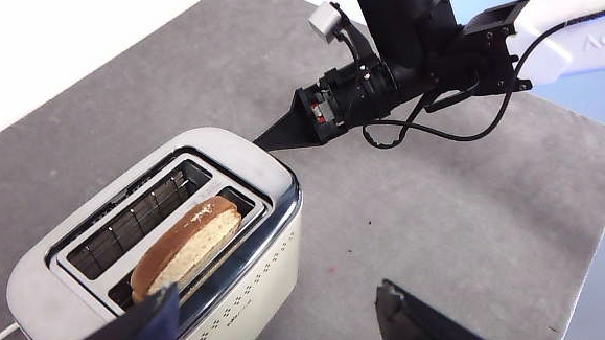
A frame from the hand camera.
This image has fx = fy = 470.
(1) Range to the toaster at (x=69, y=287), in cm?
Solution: 37.6 cm
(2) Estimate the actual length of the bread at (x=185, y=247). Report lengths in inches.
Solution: 4.1 in
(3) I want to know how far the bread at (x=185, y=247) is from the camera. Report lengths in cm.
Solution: 35.1 cm
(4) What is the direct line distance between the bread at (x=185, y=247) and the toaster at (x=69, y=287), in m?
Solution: 0.105 m
